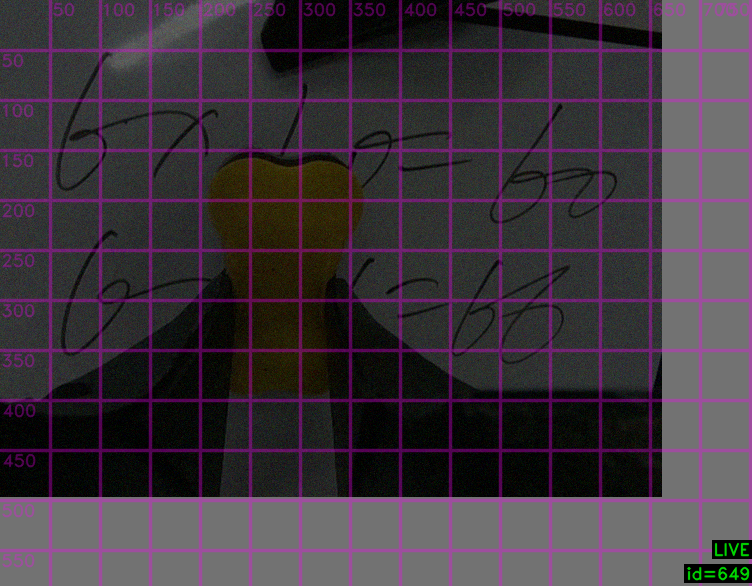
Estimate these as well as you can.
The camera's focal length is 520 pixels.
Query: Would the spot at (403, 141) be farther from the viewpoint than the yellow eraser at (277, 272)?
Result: yes
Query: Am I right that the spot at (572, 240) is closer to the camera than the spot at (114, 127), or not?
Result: no
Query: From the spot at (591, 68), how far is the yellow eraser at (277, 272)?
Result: 135 mm
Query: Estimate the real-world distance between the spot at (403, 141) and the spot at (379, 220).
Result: 28 mm
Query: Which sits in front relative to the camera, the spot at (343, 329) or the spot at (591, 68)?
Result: the spot at (343, 329)
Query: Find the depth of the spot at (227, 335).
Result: 100 mm
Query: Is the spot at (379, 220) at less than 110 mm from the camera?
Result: no
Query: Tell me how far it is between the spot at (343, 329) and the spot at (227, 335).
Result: 27 mm
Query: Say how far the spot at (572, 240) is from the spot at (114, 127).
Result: 168 mm
